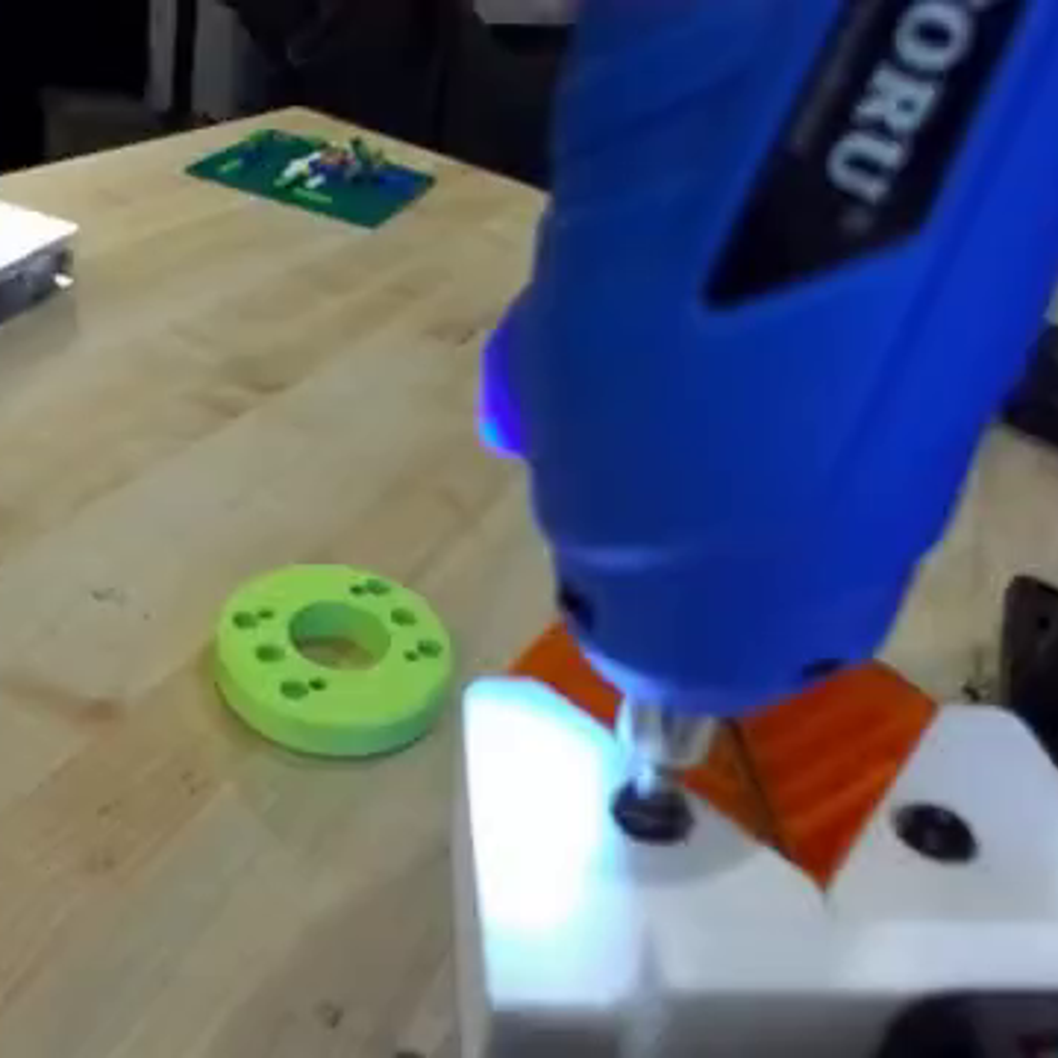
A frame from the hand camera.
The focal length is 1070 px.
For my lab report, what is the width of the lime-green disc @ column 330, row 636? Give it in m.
Around 0.086 metres
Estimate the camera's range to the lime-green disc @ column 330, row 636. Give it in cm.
Around 41.8 centimetres
